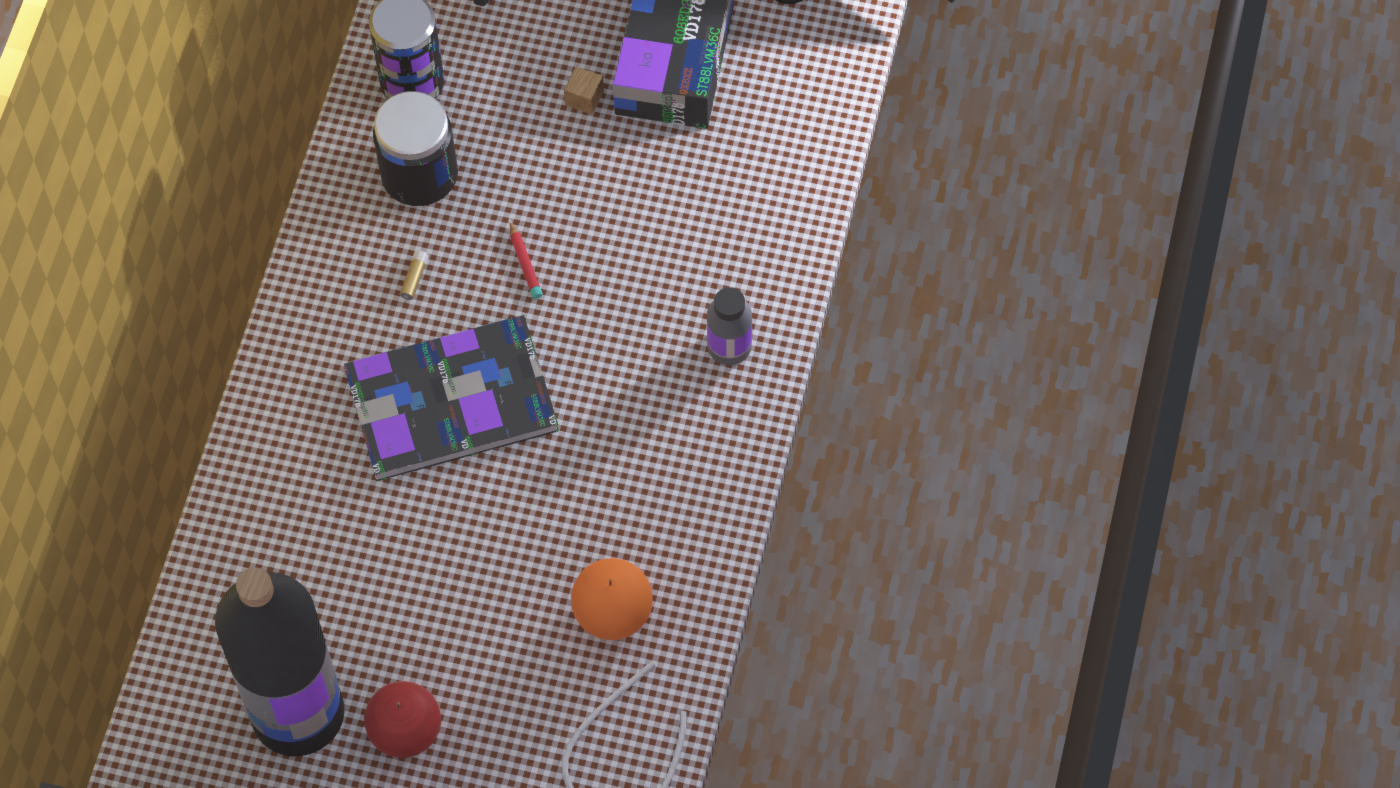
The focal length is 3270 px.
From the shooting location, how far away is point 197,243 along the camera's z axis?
3.501m

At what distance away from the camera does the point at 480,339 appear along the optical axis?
10.538 ft

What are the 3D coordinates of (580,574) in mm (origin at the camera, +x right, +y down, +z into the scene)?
(-112, 169, 3062)

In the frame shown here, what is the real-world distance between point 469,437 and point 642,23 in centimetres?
47.5

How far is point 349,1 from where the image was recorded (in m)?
3.925

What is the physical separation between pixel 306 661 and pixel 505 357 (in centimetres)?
45.8

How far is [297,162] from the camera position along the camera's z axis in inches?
151.43

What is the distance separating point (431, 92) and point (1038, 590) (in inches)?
42.24

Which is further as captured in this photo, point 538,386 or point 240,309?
point 240,309

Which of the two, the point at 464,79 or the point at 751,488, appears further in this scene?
the point at 464,79

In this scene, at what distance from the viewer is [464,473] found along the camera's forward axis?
316.7cm

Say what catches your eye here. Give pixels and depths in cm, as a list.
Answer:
- battery (414, 275): 324.6 cm
- bottle (280, 662): 283.4 cm

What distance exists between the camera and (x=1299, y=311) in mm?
4117

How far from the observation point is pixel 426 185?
3.256 metres

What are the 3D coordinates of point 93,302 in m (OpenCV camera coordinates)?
(-0.590, -0.089, 3.185)

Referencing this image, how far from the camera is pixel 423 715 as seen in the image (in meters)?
2.995

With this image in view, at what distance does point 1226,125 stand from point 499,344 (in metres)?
0.760
